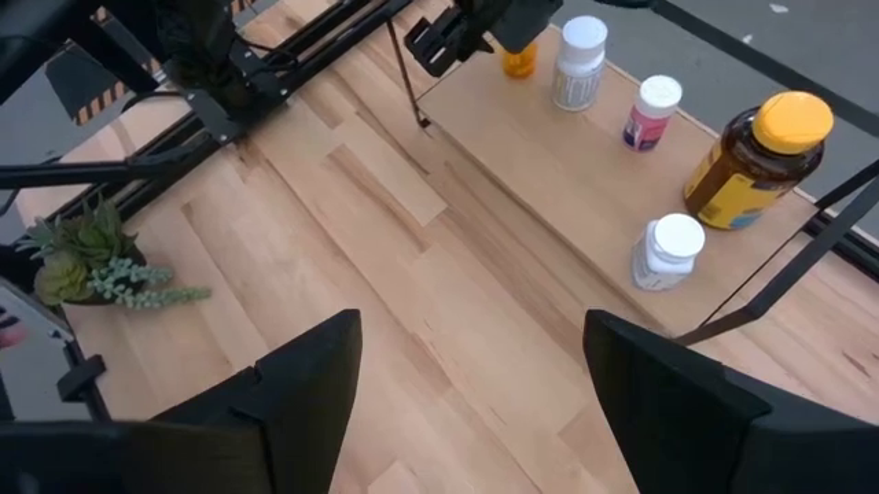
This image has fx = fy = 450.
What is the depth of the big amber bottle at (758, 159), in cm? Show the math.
True size: about 7.3 cm
Opposite edges: (728, 123), (786, 193)
Size in the image = sqrt((786 - 728)^2 + (193 - 123)^2) = 91 px
Depth = focal length * true size / size in the image = 450 * 7.3 / 91 = 36.1 cm
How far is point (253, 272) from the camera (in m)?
0.567
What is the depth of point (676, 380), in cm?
7.3
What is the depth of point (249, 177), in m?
0.624
